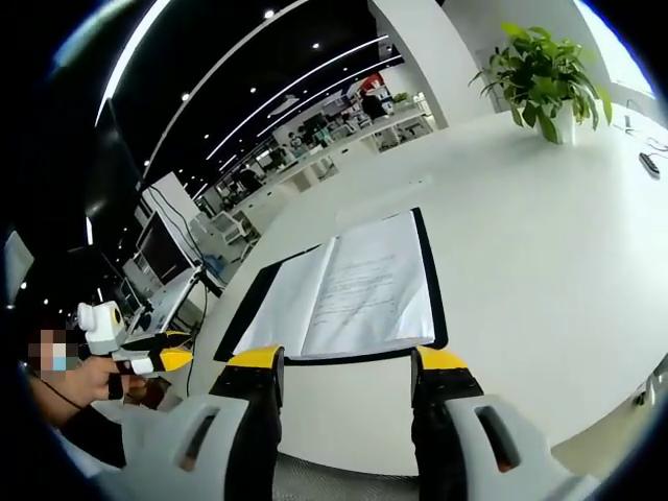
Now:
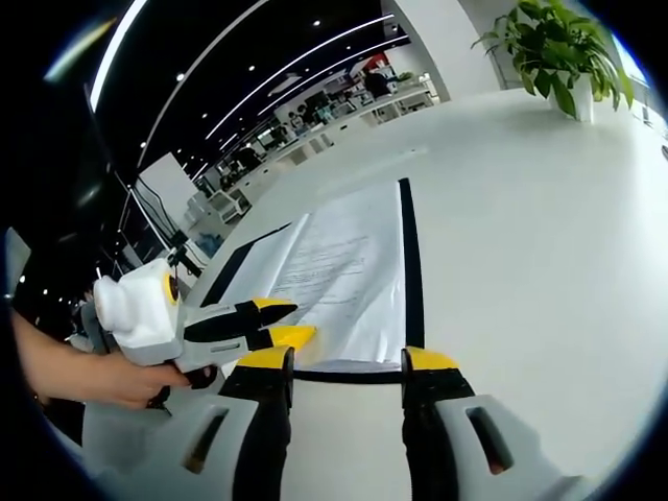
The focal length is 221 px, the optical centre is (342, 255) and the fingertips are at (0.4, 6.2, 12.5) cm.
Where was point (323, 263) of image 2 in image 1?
[358, 276]
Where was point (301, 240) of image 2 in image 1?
[334, 259]
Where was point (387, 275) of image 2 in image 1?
[416, 283]
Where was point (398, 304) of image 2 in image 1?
[427, 306]
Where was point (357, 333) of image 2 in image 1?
[401, 323]
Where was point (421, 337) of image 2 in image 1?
[444, 332]
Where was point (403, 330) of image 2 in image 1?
[432, 325]
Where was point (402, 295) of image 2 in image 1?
[428, 300]
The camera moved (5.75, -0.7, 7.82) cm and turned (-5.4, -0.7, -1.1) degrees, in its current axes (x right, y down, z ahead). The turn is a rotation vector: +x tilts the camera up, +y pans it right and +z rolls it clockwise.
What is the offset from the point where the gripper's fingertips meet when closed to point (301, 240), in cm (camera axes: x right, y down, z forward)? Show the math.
Match in image 1: (334, 259)
Lens distortion: small
Without the rotation = (334, 259) rotated by (5.4, 0.7, 1.1) degrees = (337, 238)
Disparity in x = 337 − 301 = 36 px
Pixels from centre = 337 − 342 = -5 px
Depth = (focal length × move right − pixels from centre × move ahead) ÷ disparity = (221 × 5.75 − (-5) × 7.82) ÷ 36 = (1270.75 − (-39.1)) ÷ 36 = 1309.85 ÷ 36 = 36.4 cm
Right of the camera ≈ -7.0 cm
Down from the camera ≈ -2.5 cm
Offset = (right, down, depth) − fingertips = (-7.0, -2.5, 36.4) − (0.4, 6.2, 12.5) = (-7.4, -8.7, 23.9) cm
Between the fingers? no
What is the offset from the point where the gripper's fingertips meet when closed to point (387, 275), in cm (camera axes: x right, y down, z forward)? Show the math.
Match in image 1: (416, 283)
Lens distortion: too large to triangulate
Depth by eye ≈ 20.6 cm
Right of the camera = (x − centre x) × depth ÷ focal length = (387 − 342) × 20.6 ÷ 221 = 4.2 cm
Down from the camera = (y − centre y) × depth ÷ focal length = (275 − 255) × 20.6 ÷ 221 = 1.9 cm
Offset = (right, down, depth) − fingertips = (4.2, 1.9, 20.6) − (0.4, 6.2, 12.5) = (3.8, -4.3, 8.1) cm
Between the fingers? no
